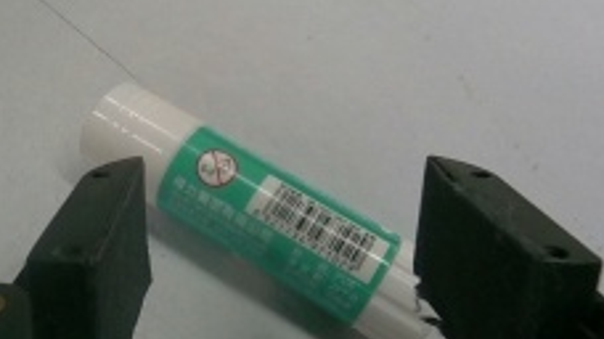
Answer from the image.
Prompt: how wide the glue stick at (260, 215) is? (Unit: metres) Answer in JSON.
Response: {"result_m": 0.023}

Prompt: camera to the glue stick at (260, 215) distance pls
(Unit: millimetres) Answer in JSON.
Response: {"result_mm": 136}

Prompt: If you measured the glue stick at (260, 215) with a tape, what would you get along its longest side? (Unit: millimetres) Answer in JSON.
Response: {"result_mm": 95}

